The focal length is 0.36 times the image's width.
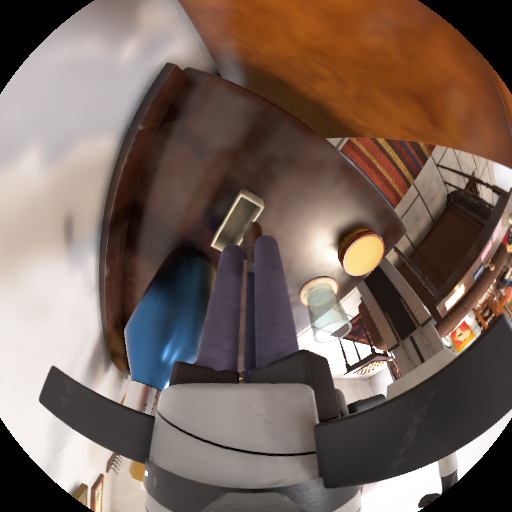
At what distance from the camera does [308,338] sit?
202.2cm

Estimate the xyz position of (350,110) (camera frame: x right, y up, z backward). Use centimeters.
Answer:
(11.8, 18.1, -15.4)

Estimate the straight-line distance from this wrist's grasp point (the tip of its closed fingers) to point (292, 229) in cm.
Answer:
16.3

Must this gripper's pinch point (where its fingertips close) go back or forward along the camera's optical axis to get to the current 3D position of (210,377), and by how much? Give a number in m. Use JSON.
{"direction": "back", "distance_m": 0.088}

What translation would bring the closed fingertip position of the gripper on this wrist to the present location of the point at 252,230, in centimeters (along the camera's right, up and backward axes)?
(0.0, 1.9, -1.3)

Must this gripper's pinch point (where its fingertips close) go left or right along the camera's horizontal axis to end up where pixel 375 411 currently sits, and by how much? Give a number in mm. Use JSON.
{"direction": "right", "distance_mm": 25}

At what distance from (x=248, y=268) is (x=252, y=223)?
56 millimetres

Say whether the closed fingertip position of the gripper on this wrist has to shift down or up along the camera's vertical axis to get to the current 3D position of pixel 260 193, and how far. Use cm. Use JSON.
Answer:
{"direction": "up", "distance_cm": 8.8}

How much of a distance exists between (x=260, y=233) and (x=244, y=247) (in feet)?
0.085

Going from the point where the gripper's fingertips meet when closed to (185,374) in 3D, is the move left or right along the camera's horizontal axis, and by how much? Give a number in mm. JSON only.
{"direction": "left", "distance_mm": 22}

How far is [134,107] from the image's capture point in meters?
0.131

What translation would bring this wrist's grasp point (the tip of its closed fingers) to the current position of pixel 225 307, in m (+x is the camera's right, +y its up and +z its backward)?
(-0.011, -0.026, 0.060)

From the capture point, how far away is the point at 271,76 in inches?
6.92

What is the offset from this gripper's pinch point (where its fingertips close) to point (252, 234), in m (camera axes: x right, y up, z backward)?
(0.000, 0.015, -0.007)

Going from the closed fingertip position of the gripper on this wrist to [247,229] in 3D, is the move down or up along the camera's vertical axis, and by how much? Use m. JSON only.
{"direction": "up", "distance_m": 0.021}

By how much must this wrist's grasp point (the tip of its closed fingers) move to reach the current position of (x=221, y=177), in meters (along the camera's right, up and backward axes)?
(-0.046, 0.109, -0.099)

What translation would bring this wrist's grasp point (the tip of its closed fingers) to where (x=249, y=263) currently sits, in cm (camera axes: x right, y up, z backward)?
(-0.2, -0.7, 1.7)

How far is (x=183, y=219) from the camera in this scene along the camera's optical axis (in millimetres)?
274

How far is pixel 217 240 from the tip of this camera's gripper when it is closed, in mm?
149
